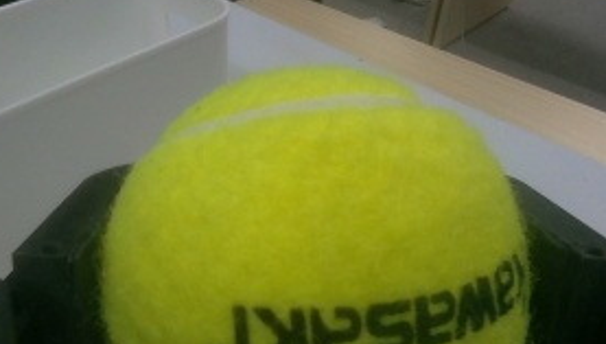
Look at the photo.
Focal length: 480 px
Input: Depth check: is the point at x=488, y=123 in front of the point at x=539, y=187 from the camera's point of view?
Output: No.
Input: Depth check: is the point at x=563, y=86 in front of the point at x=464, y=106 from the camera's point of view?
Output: No.
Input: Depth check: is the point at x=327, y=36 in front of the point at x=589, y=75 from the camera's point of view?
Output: Yes.
